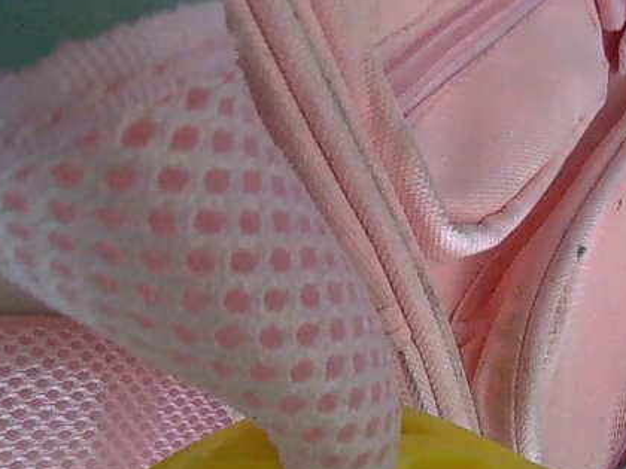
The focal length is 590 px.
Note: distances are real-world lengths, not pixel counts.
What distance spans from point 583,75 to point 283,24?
11.3 cm

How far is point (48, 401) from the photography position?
106 millimetres

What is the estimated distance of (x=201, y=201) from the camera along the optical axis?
0.058 meters

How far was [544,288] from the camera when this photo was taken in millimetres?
157

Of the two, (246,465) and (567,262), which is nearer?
(246,465)

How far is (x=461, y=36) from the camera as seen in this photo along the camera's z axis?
5.22 inches

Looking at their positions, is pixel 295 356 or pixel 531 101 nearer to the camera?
pixel 295 356

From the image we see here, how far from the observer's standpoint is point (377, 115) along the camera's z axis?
0.114m

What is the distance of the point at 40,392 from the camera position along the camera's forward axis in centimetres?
10.5

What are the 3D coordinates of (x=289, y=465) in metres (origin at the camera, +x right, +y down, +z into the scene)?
(-0.002, 0.024, 0.061)

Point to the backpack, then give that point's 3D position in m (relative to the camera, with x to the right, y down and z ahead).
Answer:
(558, 231), at (0.070, -0.001, 0.164)

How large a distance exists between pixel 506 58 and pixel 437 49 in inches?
1.04

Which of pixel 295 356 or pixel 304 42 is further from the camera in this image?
pixel 304 42

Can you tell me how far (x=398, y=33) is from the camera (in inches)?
4.72

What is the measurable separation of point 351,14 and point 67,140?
2.75 inches

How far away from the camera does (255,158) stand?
0.063 m

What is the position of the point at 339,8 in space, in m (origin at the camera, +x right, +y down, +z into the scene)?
(0.005, -0.042, 0.106)

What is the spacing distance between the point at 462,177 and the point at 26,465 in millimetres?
104
